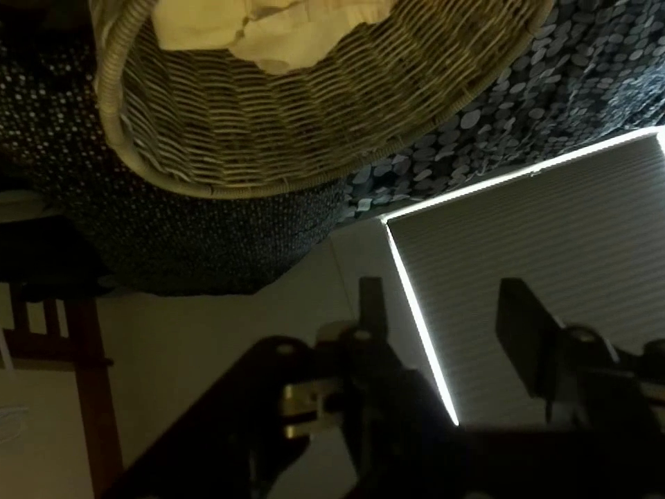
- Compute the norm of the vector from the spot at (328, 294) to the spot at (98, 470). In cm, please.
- 72.1 centimetres
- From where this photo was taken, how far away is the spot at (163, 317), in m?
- 1.439 metres
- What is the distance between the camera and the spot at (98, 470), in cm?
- 127.3 centimetres
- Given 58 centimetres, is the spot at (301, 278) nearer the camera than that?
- nope
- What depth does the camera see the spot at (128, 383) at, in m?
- 1.411 metres
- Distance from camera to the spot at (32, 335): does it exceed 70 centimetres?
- yep
